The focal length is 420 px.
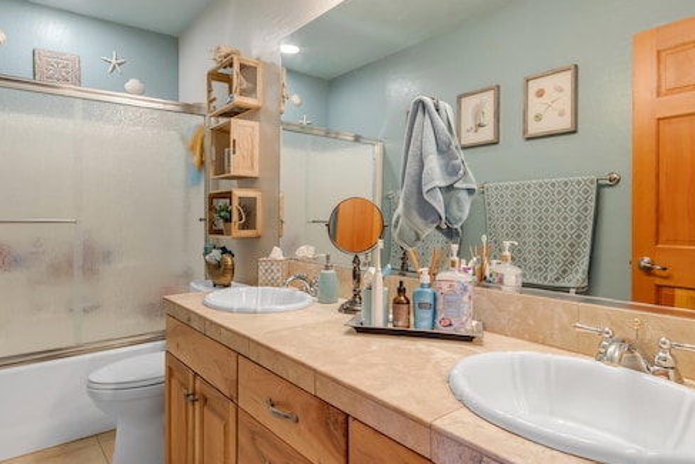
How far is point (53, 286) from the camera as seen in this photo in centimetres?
219

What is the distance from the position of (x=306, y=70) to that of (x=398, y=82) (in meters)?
0.56

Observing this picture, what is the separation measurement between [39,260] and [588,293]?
2.47 m

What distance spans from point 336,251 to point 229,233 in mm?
700

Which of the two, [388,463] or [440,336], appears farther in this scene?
[440,336]

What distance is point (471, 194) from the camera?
123 cm

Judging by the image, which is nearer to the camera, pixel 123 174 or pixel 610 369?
pixel 610 369

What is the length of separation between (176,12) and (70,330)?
6.82 feet

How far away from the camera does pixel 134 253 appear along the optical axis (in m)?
2.43

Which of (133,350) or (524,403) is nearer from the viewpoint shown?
(524,403)

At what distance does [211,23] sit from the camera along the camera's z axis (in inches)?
102

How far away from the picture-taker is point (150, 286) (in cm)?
249

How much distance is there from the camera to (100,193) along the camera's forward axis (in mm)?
2311

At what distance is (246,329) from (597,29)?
116cm

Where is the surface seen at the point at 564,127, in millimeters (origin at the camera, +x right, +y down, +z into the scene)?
(548, -265, 1061)

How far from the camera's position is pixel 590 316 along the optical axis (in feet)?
3.19

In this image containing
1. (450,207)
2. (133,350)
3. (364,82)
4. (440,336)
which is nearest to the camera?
(440,336)

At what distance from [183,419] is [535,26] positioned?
5.35 feet

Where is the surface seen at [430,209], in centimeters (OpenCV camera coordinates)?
(26, -7, 131)

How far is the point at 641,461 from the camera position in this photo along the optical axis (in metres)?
0.52

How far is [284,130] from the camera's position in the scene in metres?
1.96

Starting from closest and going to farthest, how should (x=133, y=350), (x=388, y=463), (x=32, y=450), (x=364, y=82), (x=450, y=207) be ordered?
1. (x=388, y=463)
2. (x=450, y=207)
3. (x=364, y=82)
4. (x=32, y=450)
5. (x=133, y=350)

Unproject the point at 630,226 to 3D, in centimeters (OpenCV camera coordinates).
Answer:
(65, -1, 97)
